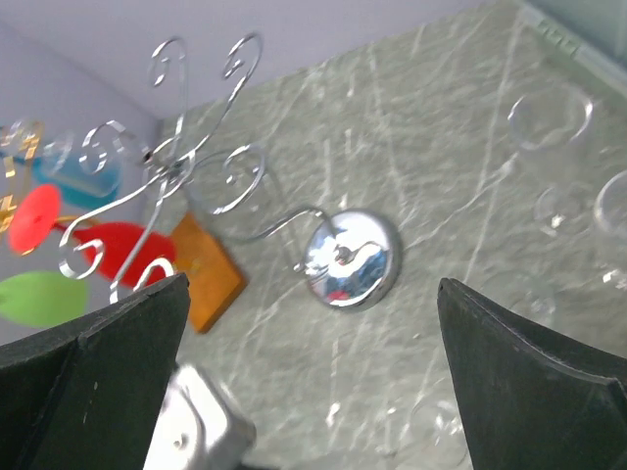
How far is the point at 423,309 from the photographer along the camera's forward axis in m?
0.526

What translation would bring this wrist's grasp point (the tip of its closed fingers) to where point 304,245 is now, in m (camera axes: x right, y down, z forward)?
(-0.013, -0.002, 0.511)

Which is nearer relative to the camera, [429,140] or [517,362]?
[517,362]

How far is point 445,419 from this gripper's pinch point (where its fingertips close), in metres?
0.408

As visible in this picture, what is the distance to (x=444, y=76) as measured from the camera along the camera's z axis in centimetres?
60.7

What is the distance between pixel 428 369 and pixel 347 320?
0.419 feet

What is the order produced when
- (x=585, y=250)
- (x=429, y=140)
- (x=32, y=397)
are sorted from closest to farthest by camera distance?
1. (x=32, y=397)
2. (x=585, y=250)
3. (x=429, y=140)

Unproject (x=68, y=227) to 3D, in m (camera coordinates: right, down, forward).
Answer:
(-0.275, -0.008, 0.483)

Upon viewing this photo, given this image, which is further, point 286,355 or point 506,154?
point 286,355

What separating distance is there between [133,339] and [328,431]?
1.644ft

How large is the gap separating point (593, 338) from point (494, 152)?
0.245 meters

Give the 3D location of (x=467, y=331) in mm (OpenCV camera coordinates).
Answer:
(42, 26, 115)

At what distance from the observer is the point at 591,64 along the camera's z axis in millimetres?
395

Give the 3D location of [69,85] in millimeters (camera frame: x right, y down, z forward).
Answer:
(-486, -297, 853)

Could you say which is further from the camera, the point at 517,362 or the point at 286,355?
the point at 286,355

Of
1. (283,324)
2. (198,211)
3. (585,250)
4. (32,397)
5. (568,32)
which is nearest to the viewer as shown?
(32,397)

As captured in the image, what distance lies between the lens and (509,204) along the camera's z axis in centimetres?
50.4

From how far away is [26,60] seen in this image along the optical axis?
31.10 inches

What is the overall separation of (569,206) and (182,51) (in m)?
0.697

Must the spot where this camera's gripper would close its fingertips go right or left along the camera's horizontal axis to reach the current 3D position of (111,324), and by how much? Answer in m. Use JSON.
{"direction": "left", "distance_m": 0.046}

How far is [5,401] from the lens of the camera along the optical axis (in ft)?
0.220

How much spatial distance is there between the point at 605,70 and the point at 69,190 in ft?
2.182

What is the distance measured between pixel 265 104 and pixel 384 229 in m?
0.388

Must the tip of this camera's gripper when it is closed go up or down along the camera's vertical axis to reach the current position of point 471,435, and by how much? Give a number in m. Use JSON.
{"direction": "down", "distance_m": 0.036}

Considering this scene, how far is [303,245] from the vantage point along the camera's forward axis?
0.662 metres

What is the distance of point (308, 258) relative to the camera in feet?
2.057

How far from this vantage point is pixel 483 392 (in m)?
0.103
